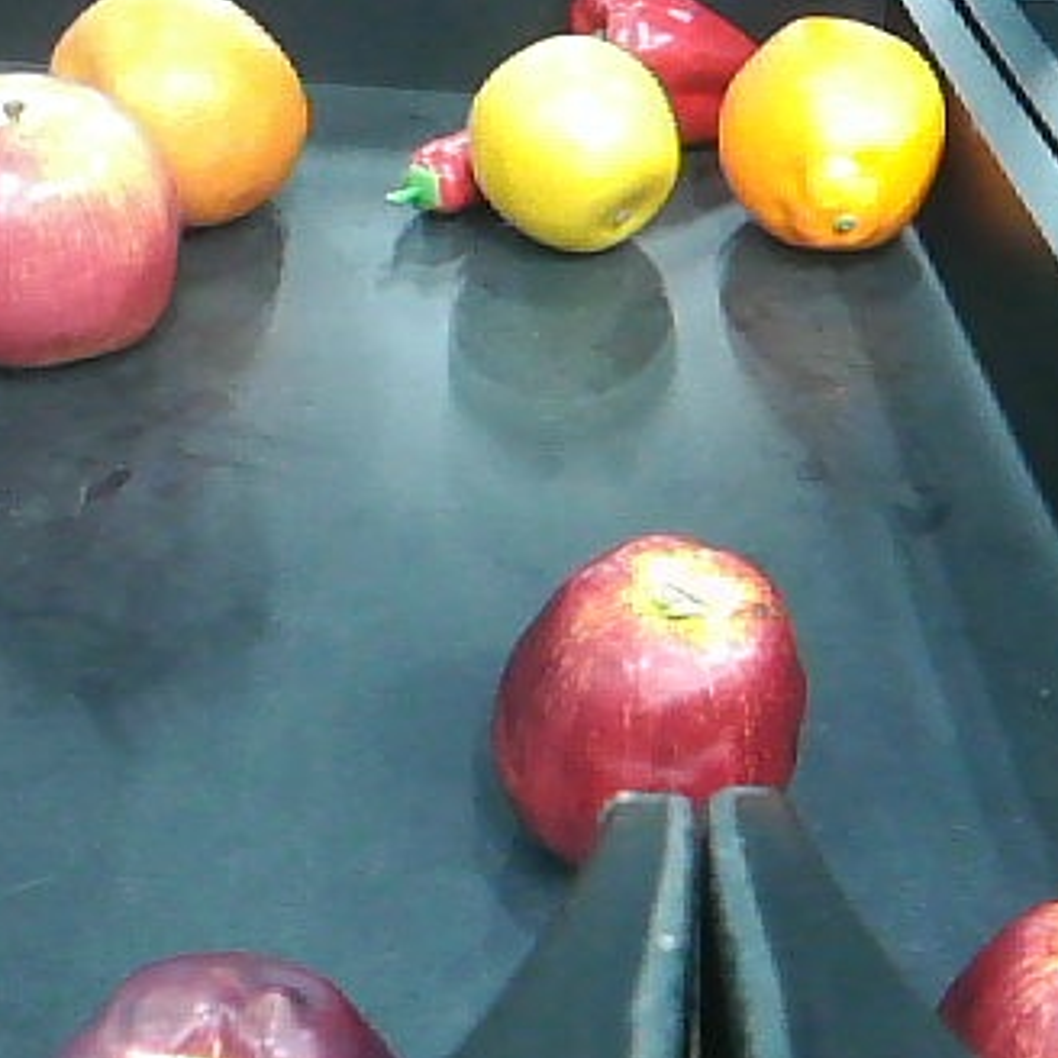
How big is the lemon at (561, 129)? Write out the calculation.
Physical size ≈ 8.4 cm
Opposite edges: (498, 66), (651, 218)
Size in the image = √((651 - 498)² + (218 - 66)²) = 216 px
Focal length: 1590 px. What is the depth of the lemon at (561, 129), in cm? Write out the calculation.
Depth = focal length · physical size / size in the image = 1590 · 8.4 / 216 = 61.8 cm
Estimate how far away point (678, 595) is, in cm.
37.4
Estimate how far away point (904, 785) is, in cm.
44.2
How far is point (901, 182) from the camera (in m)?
0.650
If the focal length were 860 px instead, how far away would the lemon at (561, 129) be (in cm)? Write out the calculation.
Depth = focal length · physical size / size in the image = 860 · 8.4 / 216 = 33.4 cm
